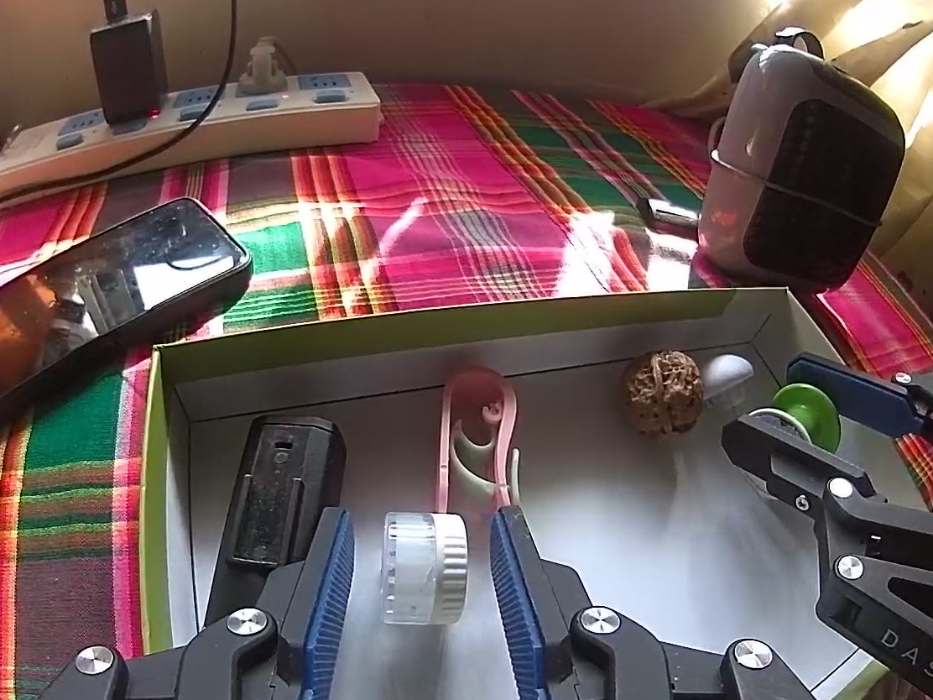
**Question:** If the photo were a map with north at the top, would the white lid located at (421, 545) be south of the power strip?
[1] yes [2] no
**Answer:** 1

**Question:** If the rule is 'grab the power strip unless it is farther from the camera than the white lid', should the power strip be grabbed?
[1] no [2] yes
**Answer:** 1

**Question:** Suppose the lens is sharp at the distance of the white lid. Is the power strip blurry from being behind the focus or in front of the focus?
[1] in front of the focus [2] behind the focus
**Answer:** 2

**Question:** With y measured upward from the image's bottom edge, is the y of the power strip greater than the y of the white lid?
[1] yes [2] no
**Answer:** 1

